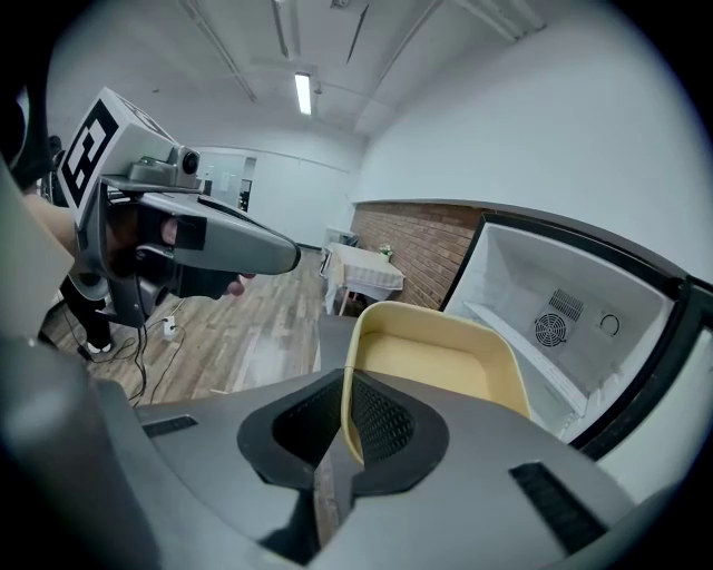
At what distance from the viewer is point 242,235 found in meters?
0.084

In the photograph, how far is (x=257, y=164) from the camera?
308.2 cm

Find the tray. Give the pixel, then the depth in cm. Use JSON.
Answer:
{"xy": [440, 362], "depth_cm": 14.7}

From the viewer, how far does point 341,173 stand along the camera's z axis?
349.4 centimetres

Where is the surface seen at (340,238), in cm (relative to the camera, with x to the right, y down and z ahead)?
(-32.8, -111.1, 381.2)

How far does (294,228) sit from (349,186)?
1654mm

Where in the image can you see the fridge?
[568, 307]

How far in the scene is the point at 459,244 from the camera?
3.247 feet

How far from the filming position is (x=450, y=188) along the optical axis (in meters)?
0.932

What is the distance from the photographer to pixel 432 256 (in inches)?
48.09

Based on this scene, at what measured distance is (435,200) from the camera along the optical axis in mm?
1127

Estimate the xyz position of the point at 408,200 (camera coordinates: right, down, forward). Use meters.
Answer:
(0.527, -0.841, 1.505)

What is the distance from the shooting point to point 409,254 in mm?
1523

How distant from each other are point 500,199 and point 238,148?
5.009 meters

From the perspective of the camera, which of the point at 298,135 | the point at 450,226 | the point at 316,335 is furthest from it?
the point at 298,135

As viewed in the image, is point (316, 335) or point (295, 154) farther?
point (295, 154)

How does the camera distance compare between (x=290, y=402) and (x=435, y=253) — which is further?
(x=435, y=253)

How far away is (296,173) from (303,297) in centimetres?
308.4

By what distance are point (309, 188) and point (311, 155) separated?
0.795 m
